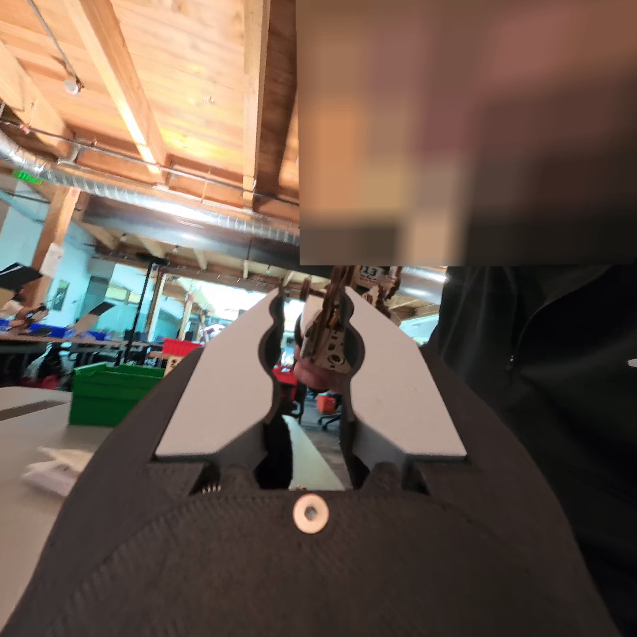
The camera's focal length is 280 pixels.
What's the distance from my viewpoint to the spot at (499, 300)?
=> 31.6 cm
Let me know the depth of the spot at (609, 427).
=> 19.9 cm
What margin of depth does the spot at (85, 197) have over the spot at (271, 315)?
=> 423.0 cm
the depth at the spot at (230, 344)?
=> 9.4 cm
